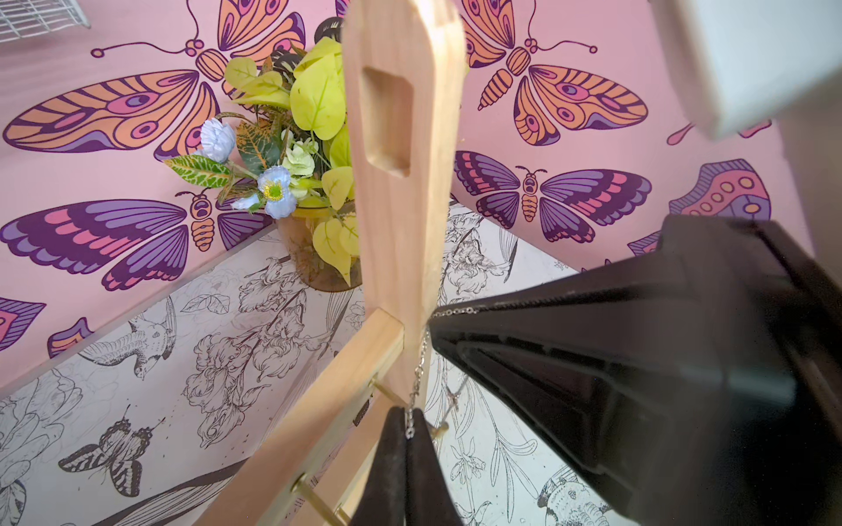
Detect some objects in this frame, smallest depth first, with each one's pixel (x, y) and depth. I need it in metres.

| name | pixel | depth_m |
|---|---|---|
| wooden stand | [404, 60] | 0.059 |
| artificial flower plant | [293, 159] | 0.350 |
| brown glass vase | [295, 232] | 0.379 |

